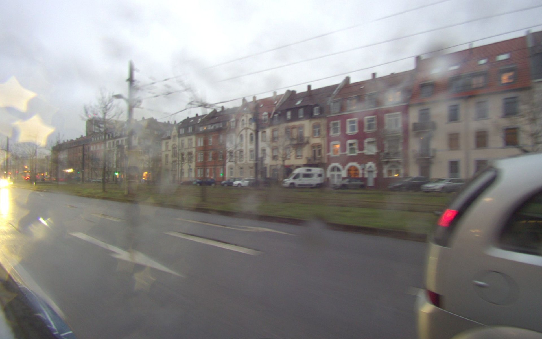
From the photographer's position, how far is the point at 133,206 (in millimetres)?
14607

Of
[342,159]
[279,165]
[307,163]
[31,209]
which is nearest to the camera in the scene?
[31,209]

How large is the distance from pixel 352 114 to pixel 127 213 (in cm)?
3680

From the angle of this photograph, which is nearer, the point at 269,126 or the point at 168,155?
the point at 269,126

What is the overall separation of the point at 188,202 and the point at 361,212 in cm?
921

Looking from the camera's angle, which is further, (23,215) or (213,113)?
(213,113)

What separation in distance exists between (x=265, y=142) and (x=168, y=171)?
3466 centimetres

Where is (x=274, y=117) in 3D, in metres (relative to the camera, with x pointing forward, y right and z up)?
(52.16, 1.36, 9.22)

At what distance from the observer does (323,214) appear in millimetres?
9134

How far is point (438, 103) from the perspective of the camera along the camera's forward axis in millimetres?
34751

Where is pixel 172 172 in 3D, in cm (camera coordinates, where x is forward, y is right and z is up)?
(7387, -2473, -95)

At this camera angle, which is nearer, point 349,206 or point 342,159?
point 349,206

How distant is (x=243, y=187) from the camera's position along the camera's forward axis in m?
42.5

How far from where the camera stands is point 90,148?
185 ft

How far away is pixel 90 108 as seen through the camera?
2139 cm

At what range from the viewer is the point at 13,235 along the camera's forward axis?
750 cm

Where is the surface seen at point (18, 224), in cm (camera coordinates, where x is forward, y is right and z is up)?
(936, -825, -180)

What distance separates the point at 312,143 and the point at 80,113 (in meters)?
33.2

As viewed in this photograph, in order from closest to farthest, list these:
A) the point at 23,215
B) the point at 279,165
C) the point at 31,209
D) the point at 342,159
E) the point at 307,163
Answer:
the point at 23,215, the point at 31,209, the point at 342,159, the point at 307,163, the point at 279,165

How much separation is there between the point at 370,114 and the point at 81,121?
34754mm

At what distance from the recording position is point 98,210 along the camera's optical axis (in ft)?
42.7

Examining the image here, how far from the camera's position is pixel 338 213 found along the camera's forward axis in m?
9.55

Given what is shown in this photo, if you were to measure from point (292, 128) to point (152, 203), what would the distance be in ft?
121
